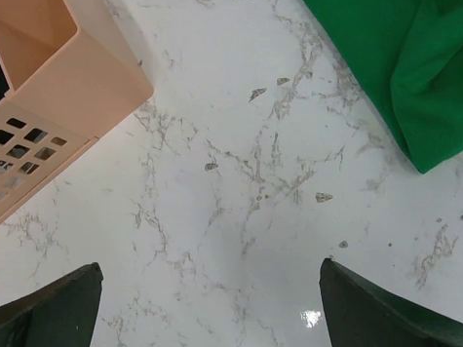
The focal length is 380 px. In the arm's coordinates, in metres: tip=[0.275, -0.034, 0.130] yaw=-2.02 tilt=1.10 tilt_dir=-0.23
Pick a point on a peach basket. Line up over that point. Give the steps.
Peach basket: pixel (76, 79)
Where the gripper would land: (282, 280)
Gap right in the picture ~ -0.120 m
Gap up in the picture ~ 0.138 m
Picture right, in the arm's axes = (cos(yaw), sin(yaw)) = (cos(-2.02), sin(-2.02)) = (-0.434, -0.901)
Picture up, in the arm's axes = (-sin(yaw), cos(yaw)) = (0.901, -0.434)
Move = gap right * picture right + gap up * picture up = -0.120 * (-0.434, -0.901) + 0.138 * (0.901, -0.434) = (0.176, 0.048) m
New position = tip + move = (0.275, -0.034) + (0.176, 0.048) = (0.451, 0.014) m
Length of the move = sqrt(0.176**2 + 0.048**2) = 0.182 m
Lined up to begin with (within 0.02 m)? 0.182 >= 0.02, so no
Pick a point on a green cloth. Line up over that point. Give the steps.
Green cloth: pixel (432, 55)
Where the gripper would land: (282, 280)
Gap right in the picture ~ 0.098 m
Gap up in the picture ~ 0.124 m
Picture right, in the arm's axes = (cos(yaw), sin(yaw)) = (cos(-2.02), sin(-2.02)) = (-0.434, -0.901)
Picture up, in the arm's axes = (-sin(yaw), cos(yaw)) = (0.901, -0.434)
Move = gap right * picture right + gap up * picture up = 0.098 * (-0.434, -0.901) + 0.124 * (0.901, -0.434) = (0.069, -0.142) m
New position = tip + move = (0.275, -0.034) + (0.069, -0.142) = (0.344, -0.176) m
Length of the move = sqrt(0.069**2 + (-0.142)**2) = 0.158 m
Lined up to begin with (within 0.02 m)? 0.158 >= 0.02, so no
